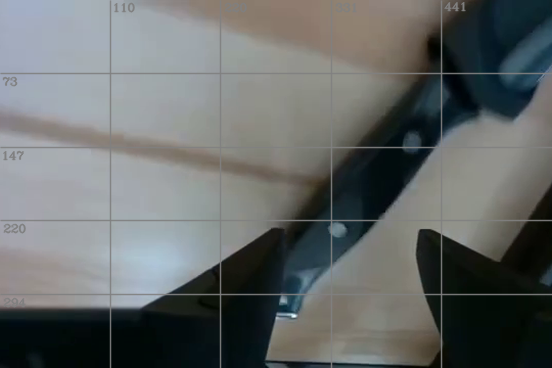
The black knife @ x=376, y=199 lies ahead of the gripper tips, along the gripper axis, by 6 millimeters.
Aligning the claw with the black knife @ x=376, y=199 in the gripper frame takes 8 millimeters to the right and 12 millimeters up.
